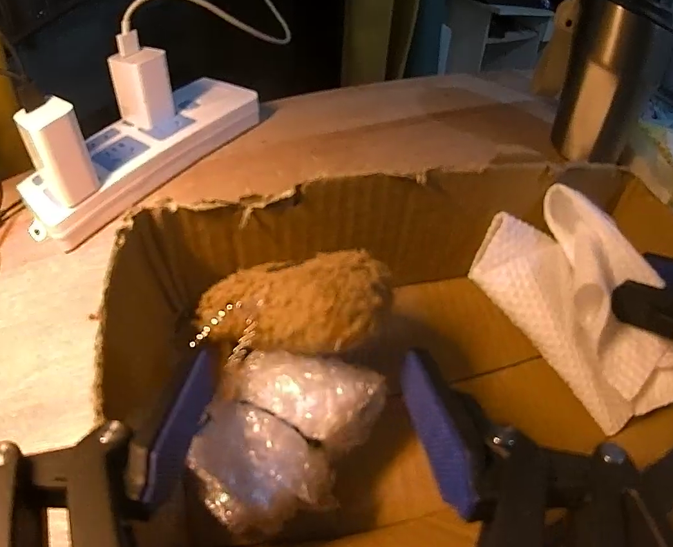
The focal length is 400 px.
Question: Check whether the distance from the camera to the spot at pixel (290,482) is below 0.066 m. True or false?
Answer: false

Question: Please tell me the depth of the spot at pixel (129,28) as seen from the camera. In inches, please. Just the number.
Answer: 7.9

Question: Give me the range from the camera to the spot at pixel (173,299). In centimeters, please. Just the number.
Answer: 16.1

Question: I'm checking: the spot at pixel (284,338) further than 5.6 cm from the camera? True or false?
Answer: true

